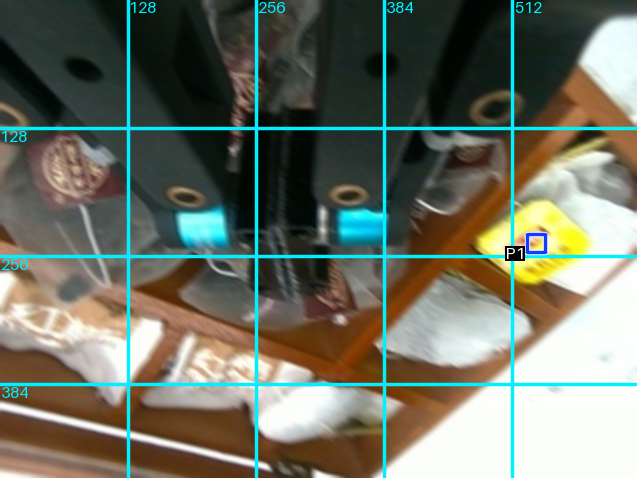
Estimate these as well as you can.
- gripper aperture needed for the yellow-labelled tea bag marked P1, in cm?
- 2.7 centimeters
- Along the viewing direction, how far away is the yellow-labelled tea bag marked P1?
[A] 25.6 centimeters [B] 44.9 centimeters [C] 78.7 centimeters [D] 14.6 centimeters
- [D] 14.6 centimeters
